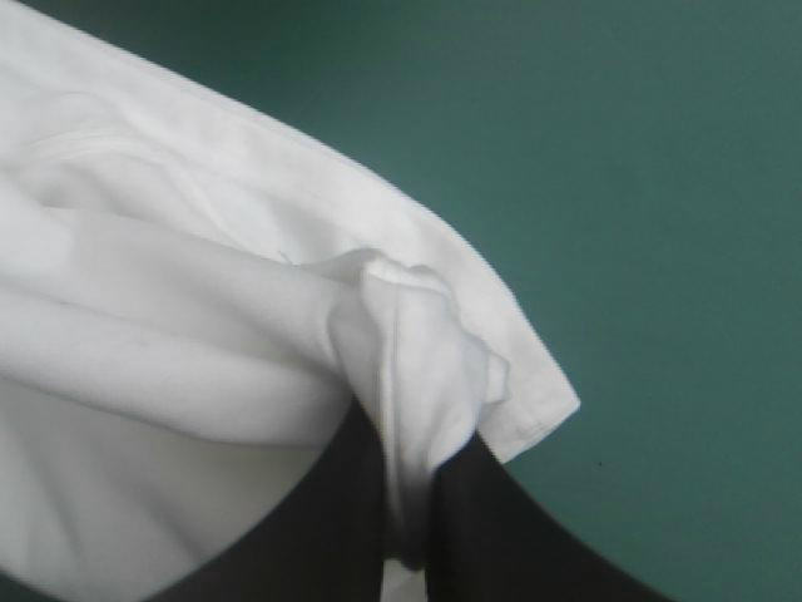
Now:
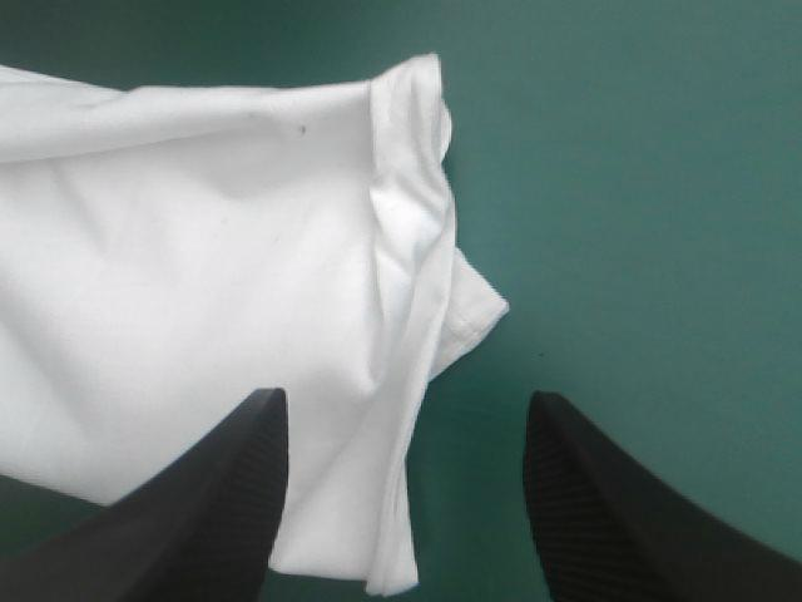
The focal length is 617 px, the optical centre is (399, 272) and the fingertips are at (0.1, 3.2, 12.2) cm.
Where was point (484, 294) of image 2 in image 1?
[559, 390]
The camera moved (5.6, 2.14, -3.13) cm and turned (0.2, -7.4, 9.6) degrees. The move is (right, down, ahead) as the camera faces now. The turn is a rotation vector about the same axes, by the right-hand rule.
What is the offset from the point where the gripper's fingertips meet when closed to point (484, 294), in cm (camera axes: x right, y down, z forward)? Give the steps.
Same point in image 1: (559, 390)
Lens distortion: small
Without the rotation = (559, 390) rotated by (-0.2, 7.4, -9.6) degrees = (666, 361)
Shift in x = 666 − 484 = 182 px
Pixels from centre = 666 − 399 = 267 px
Depth = (focal length × move right − pixels from centre × move ahead) ÷ shift = (617 × 5.6 − 267 × (-3.13)) ÷ 182 = (3455.2 − (-835.71)) ÷ 182 = 4290.91 ÷ 182 = 23.6 cm
Right of the camera = (x − centre x) × depth ÷ focal length = (484 − 399) × 23.6 ÷ 617 = 3.3 cm
Down from the camera = (y − centre y) × depth ÷ focal length = (294 − 272) × 23.6 ÷ 617 = 0.8 cm
Offset = (right, down, depth) − fingertips = (3.3, 0.8, 23.6) − (0.1, 3.2, 12.2) = (3.2, -2.4, 11.4) cm
Between the fingers? no
